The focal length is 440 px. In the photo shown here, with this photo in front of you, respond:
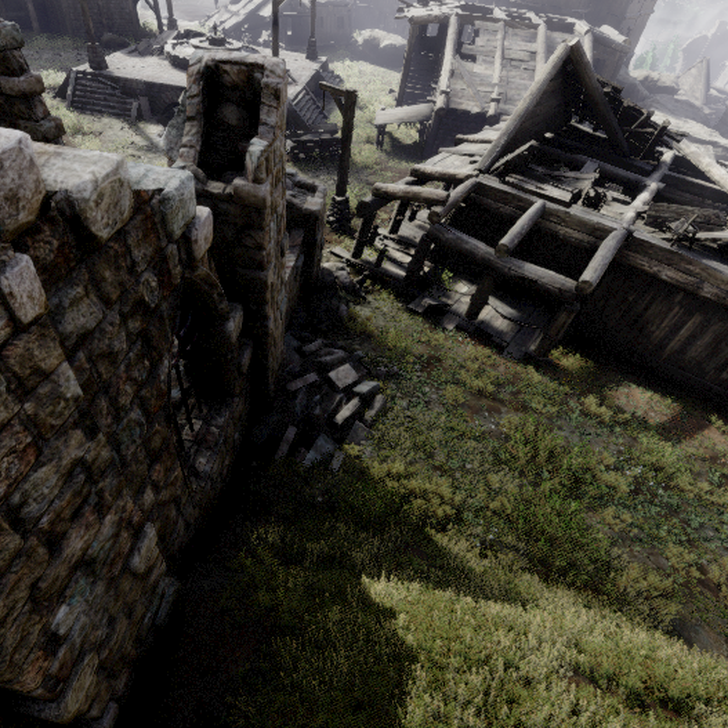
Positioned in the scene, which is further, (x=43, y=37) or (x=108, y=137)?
(x=43, y=37)

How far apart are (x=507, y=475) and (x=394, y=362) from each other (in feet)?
13.3

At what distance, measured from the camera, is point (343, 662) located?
408 centimetres

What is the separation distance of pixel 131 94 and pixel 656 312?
27.1 meters

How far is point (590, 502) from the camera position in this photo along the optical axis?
9260 millimetres

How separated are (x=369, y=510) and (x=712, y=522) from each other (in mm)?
7491

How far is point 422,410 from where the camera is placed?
10.3 meters

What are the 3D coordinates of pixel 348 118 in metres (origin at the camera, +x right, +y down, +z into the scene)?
(-0.55, -8.26, 14.92)

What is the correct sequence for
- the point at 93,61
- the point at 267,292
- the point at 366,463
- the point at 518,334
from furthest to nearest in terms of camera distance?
the point at 93,61 → the point at 518,334 → the point at 366,463 → the point at 267,292

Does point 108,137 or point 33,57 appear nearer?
point 108,137

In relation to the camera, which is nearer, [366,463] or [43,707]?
[43,707]

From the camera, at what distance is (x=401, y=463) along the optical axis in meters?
8.64

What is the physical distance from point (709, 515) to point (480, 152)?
12933mm

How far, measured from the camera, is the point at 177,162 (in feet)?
19.4

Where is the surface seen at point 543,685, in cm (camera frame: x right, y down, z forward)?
(156, 281, 394)

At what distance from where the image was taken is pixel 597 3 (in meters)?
31.5

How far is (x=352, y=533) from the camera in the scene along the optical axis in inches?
290

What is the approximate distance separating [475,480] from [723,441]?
7.61m

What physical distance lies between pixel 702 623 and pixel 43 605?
9.56 metres

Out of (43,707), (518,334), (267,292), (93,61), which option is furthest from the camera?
(93,61)

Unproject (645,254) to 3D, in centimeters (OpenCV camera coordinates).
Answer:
(755, -292, 1236)

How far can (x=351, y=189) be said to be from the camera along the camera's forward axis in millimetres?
20262

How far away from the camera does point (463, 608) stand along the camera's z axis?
4918 millimetres
